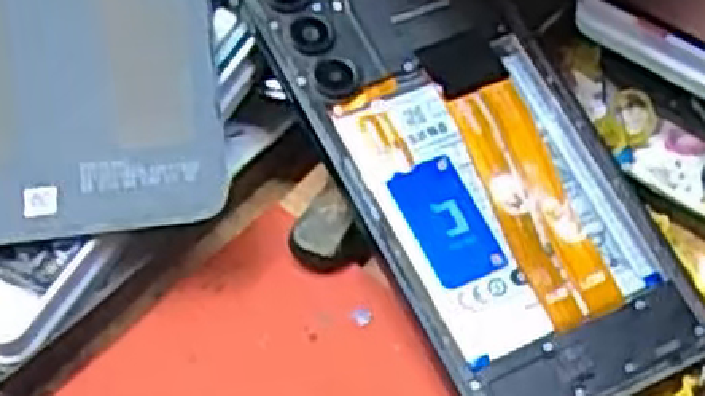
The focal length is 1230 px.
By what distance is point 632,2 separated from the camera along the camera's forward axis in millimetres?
359

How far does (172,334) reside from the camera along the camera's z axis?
0.351m

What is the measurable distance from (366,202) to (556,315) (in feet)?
0.202

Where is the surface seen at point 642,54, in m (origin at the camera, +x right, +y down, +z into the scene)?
(0.086, -0.043, 0.362)

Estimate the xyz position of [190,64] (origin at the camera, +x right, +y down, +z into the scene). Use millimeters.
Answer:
(-48, -39, 362)

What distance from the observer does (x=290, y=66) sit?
1.191 ft

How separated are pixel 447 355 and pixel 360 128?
0.236 feet

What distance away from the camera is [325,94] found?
0.358 m

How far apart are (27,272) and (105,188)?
31 mm

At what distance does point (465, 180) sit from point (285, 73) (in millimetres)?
62

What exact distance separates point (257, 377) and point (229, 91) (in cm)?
9.0

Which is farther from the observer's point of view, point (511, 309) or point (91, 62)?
point (91, 62)

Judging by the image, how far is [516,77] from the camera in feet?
1.193

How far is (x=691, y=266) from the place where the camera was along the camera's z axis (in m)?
0.358

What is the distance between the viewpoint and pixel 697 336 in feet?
1.106

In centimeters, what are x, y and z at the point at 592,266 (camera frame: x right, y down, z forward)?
(6.7, 1.9, 34.2)

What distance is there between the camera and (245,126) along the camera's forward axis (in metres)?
0.388

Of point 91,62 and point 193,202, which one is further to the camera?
point 91,62

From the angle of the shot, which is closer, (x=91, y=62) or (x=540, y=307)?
(x=540, y=307)

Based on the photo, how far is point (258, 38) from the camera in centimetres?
36.7
